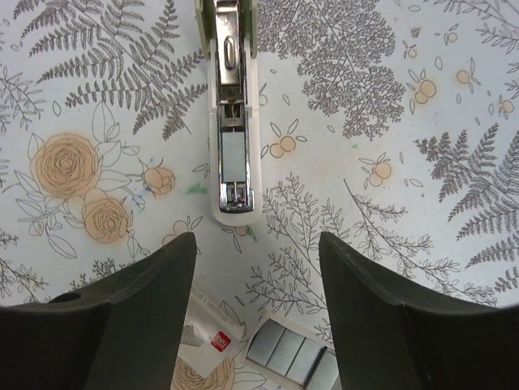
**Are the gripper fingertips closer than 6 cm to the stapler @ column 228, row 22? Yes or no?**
no

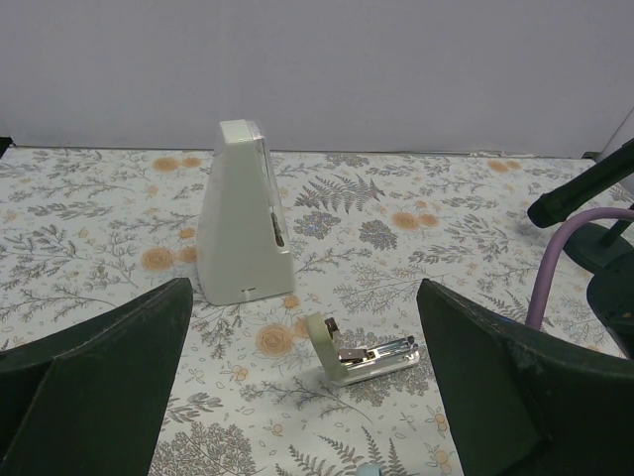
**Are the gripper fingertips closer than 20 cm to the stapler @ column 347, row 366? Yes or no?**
no

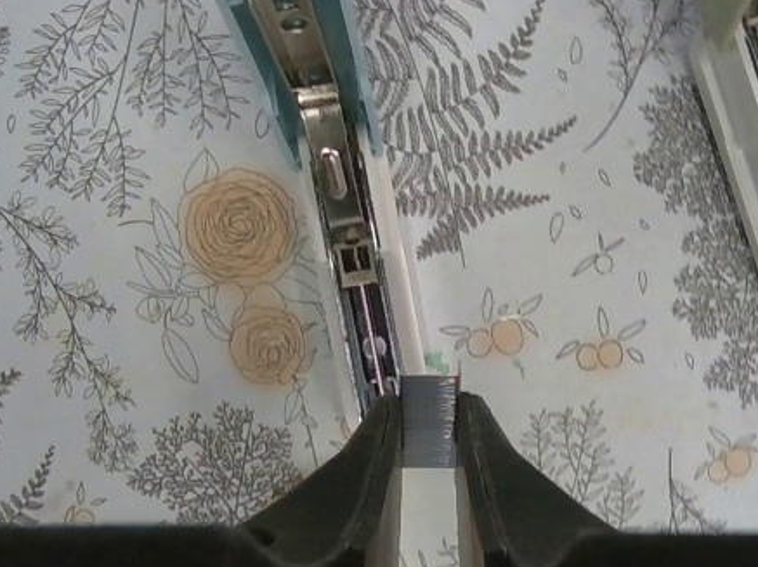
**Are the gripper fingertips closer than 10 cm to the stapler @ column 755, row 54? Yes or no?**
no

